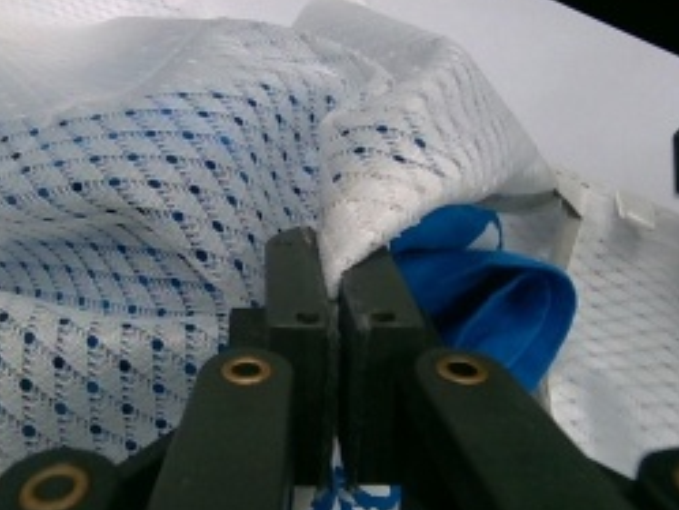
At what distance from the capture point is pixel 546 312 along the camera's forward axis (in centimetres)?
15.5

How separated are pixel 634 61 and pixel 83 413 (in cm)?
36.3

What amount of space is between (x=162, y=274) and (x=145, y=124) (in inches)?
1.26

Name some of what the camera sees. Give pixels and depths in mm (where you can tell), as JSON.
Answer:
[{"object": "blue cloth", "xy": [489, 293], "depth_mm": 138}, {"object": "white mesh laundry bag", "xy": [20, 121]}]

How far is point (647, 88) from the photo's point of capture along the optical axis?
13.54 inches

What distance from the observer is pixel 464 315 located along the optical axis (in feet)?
0.454

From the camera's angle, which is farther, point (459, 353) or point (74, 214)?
point (74, 214)

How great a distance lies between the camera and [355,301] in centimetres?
8.2

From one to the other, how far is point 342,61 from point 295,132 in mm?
26

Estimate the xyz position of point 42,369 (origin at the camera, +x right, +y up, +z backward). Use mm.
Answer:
(-51, -20, -96)

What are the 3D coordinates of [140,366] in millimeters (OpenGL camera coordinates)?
(-35, -19, -100)

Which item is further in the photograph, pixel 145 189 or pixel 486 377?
pixel 145 189

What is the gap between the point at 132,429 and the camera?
0.106 m

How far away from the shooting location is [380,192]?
10.1 centimetres

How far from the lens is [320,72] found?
0.139 meters

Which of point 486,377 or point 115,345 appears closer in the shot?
point 486,377

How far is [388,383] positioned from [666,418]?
0.153 metres

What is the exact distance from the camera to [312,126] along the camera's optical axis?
0.434 ft
